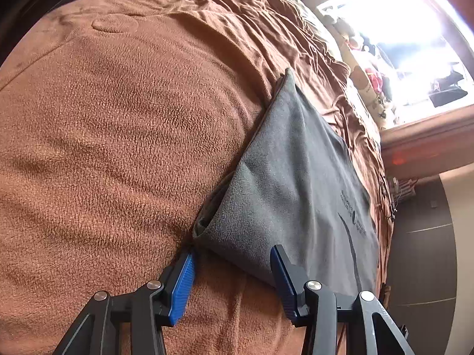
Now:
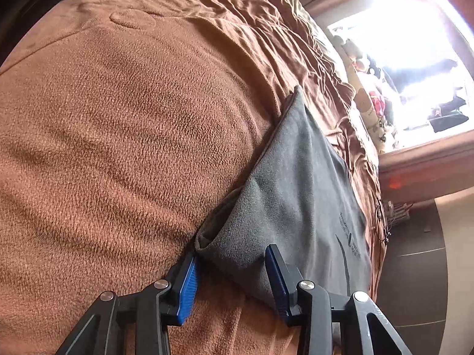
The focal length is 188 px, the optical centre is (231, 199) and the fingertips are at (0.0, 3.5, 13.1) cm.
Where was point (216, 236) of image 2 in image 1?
[211, 221]
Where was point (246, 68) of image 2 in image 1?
[233, 56]
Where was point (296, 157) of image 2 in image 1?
[288, 138]
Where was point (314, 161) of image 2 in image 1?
[309, 140]
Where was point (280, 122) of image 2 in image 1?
[271, 105]
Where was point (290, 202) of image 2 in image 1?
[285, 182]
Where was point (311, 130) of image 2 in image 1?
[305, 111]
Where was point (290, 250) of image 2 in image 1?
[289, 230]
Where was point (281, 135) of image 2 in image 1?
[271, 118]
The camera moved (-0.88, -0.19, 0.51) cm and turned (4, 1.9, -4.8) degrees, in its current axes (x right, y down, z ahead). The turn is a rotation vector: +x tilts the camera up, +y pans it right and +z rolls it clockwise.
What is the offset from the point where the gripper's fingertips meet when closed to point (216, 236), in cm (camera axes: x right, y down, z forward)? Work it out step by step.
Same point in image 1: (211, 221)
Lens distortion: small
Without the rotation = (211, 221) rotated by (-4, -1.9, 4.8) degrees = (202, 232)
Disparity in x = 202 - 216 = -14 px
Pixels from centre = 202 - 231 = -29 px
Depth = (focal length · move right - pixels from centre · move ahead) / disparity = (188 · (-0.88) - (-29) · 0.51) / (-14) = (-165.44 - (-14.79)) / (-14) = -150.65 / (-14) = 10.8 cm
Right of the camera = (x - centre x) · depth / focal length = (216 - 231) · 10.8 / 188 = -0.9 cm
Down from the camera = (y - centre y) · depth / focal length = (236 - 199) · 10.8 / 188 = 2.1 cm
Offset = (right, down, depth) - fingertips = (-0.9, 2.1, 10.8) - (0.0, 3.5, 13.1) = (-0.9, -1.4, -2.3) cm
Between the fingers? no
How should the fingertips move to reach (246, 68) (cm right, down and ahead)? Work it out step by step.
Same point in image 1: (233, 56)
Lens distortion: too large to triangulate
Estimated depth ≈ 19.3 cm
Right of the camera ≈ 1.9 cm
Down from the camera ≈ -16.4 cm
Offset = (right, down, depth) - fingertips = (1.9, -16.4, 19.3) - (0.0, 3.5, 13.1) = (1.9, -19.9, 6.2) cm
Between the fingers? no
